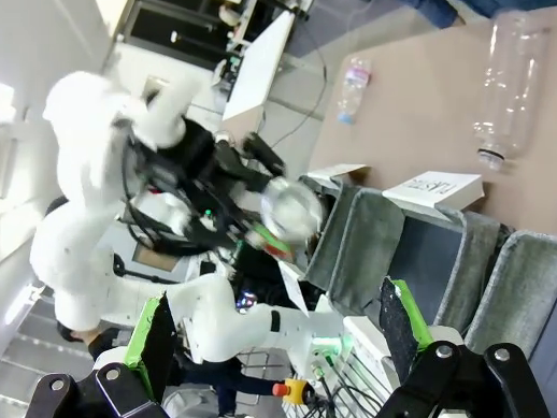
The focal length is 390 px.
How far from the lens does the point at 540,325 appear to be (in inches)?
14.41

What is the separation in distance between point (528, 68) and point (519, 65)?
0.016 m

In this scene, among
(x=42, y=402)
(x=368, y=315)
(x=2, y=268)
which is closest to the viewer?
(x=42, y=402)

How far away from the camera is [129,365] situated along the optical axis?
0.332 feet

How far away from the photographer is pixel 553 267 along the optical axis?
36.4 centimetres

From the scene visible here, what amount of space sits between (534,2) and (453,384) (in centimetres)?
62.5

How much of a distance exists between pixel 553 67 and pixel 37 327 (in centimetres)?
516.1

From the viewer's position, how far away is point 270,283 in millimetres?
2210

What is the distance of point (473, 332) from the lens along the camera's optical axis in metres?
0.367

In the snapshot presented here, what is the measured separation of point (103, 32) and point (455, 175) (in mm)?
5459

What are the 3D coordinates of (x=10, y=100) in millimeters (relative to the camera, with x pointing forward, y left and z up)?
(2747, 2316, 946)

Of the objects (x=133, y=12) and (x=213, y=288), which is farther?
(x=133, y=12)

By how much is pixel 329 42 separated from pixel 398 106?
121.36 inches

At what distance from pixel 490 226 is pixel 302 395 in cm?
81.1

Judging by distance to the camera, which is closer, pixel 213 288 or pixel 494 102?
pixel 494 102

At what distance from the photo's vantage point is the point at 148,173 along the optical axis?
16.14 inches

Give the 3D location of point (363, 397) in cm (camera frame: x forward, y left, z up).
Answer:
(81.5, -19.9, -43.0)

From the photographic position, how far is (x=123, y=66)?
5019mm

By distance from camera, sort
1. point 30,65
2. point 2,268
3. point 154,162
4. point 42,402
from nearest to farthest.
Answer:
1. point 42,402
2. point 154,162
3. point 30,65
4. point 2,268

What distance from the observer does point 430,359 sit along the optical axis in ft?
0.318

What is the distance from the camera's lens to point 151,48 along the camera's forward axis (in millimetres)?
4980

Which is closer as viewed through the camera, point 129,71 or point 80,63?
point 80,63

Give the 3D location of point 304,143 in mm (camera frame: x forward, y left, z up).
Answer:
(2514, -172, 424)
